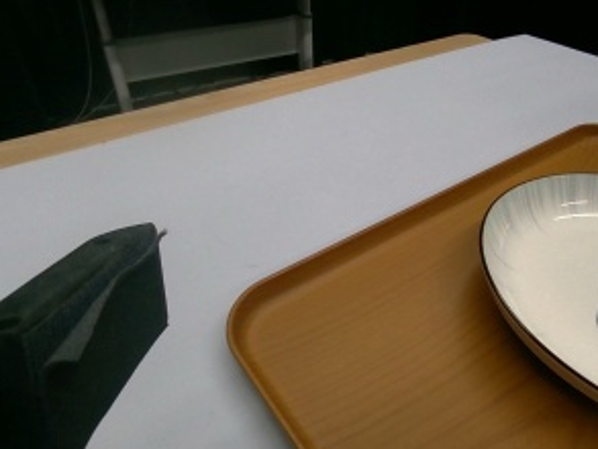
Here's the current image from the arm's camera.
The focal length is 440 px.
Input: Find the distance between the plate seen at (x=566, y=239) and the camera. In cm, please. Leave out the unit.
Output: 26
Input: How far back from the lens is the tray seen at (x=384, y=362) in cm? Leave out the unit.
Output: 21
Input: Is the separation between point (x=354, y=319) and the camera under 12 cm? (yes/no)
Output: no
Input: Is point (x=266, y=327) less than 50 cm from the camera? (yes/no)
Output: yes
